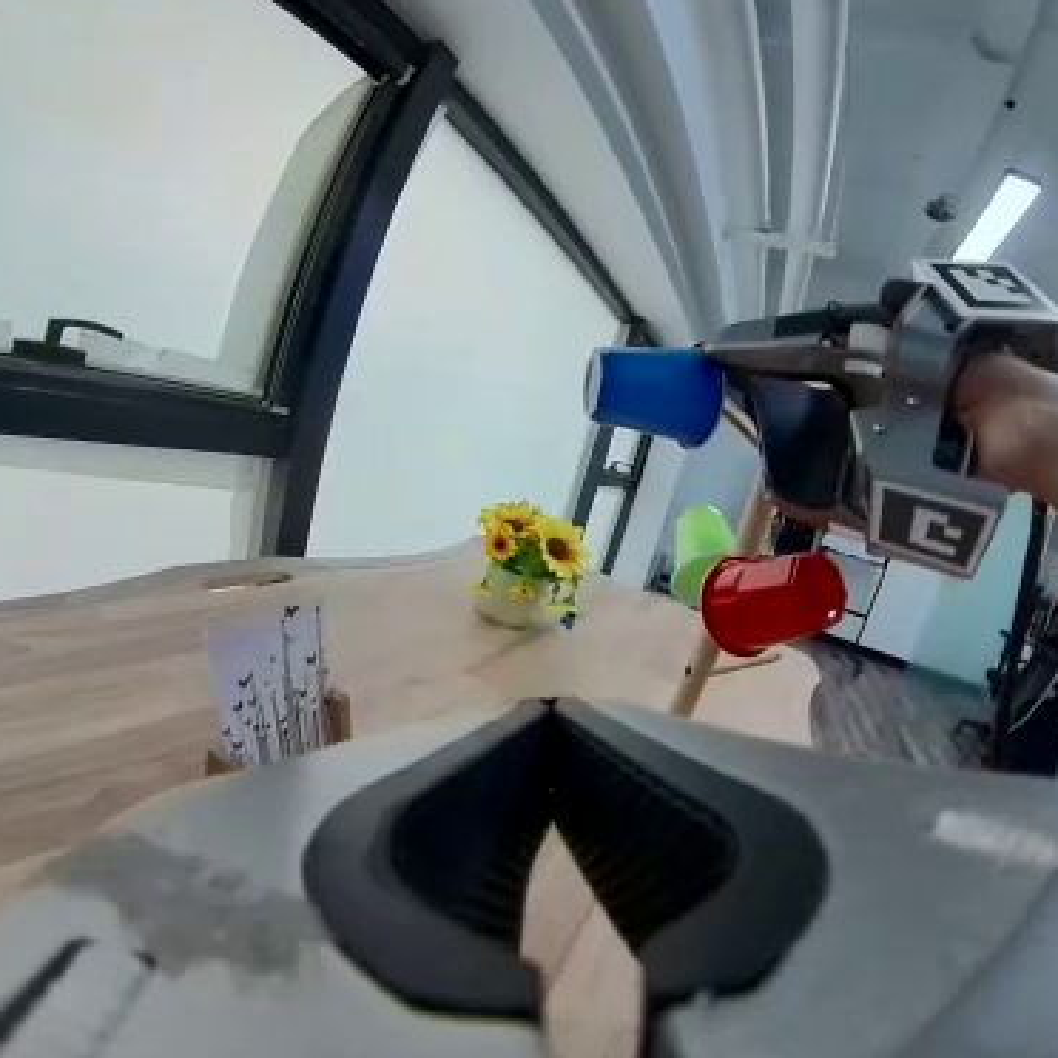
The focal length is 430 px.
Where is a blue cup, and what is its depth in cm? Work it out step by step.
Position in the image: (655, 393)
Edge pixels: (584, 393), (723, 401)
Apparent size = sqrt((723 - 584)^2 + (401 - 393)^2) = 139 px
Real size ≈ 8.9 cm
Depth = focal length * real size / apparent size = 430 * 8.9 / 139 = 27.5 cm
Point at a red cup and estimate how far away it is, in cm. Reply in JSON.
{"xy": [772, 601], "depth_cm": 24.3}
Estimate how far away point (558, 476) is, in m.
2.06
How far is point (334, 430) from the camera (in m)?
0.94
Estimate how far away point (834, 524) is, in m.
0.20
